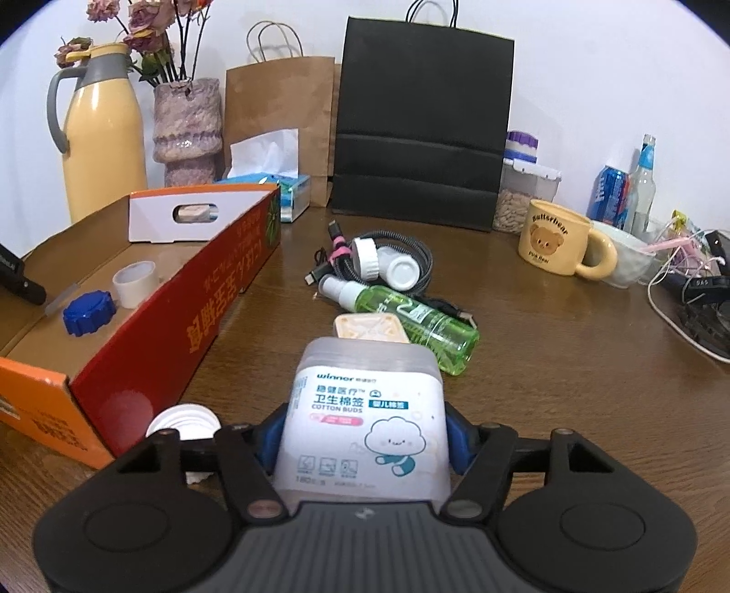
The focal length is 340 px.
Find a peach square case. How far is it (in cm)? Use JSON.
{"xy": [369, 328], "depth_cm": 20.0}
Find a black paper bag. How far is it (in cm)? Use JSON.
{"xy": [419, 127], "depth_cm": 43.2}
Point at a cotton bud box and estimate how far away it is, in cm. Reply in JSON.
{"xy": [365, 410], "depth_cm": 10.6}
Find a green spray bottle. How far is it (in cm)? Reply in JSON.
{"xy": [410, 314], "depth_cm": 22.1}
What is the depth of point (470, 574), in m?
0.039
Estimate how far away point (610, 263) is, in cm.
34.6
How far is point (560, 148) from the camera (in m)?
0.508
